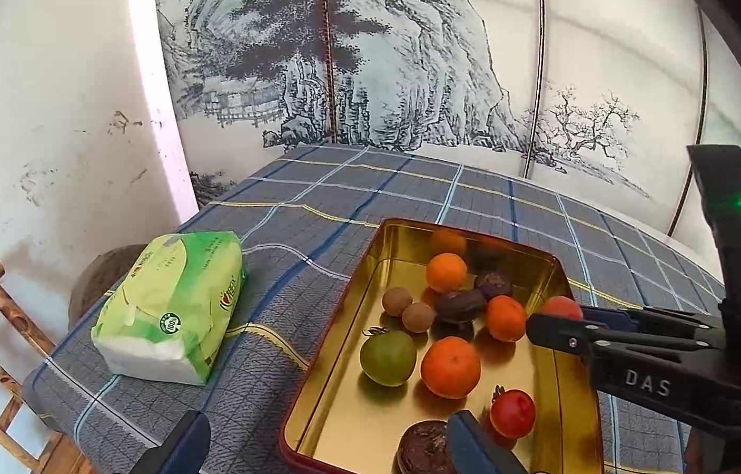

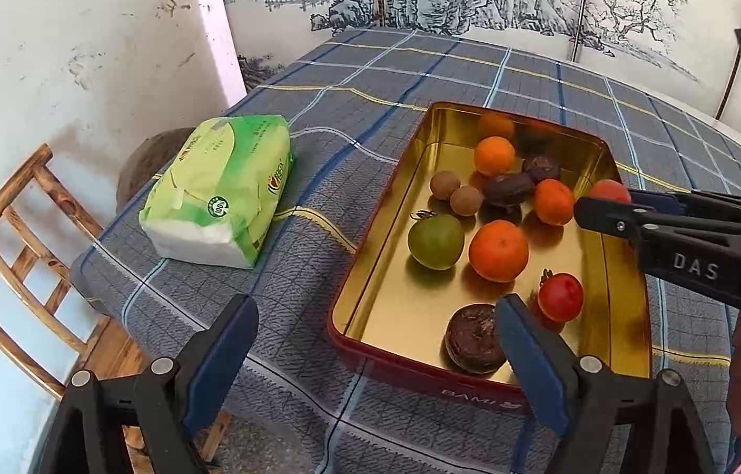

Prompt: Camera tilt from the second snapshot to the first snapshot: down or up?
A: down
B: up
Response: B: up

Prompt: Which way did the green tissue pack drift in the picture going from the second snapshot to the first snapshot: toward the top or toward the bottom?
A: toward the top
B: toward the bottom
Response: B: toward the bottom

